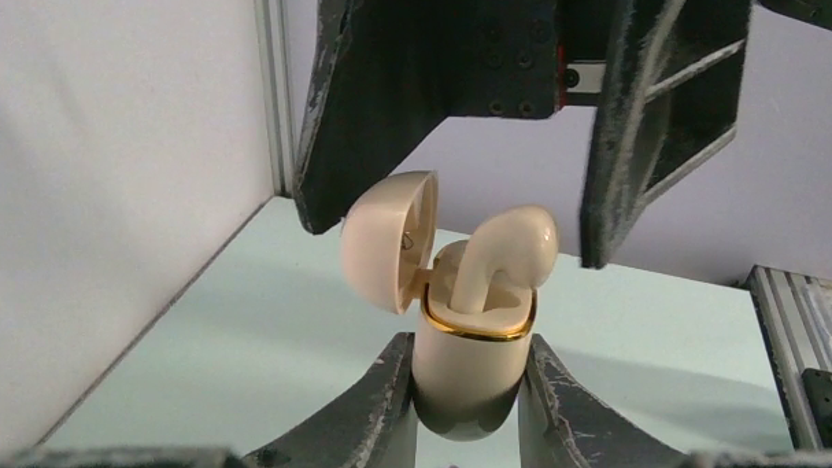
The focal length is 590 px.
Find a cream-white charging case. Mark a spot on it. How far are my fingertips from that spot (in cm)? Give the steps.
Where the fingertips would meet: pixel (473, 346), depth ≈ 14.9 cm
Cream-white charging case: pixel (469, 356), depth ≈ 10.9 cm
Forward = object depth - fingertip depth = 10.9 - 14.9 = -4.0 cm
Right of the fingertips ≈ 0.0 cm
Down from the fingertips ≈ -0.3 cm
Total distance = √(forward² + right² + down²) = √((-4.0)² + 0.0² + (-0.3)²) = 4.0 cm
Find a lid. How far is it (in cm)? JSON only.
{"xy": [388, 225], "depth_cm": 10.9}
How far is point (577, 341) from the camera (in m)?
0.706
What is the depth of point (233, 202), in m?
0.785
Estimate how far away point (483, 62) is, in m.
0.180
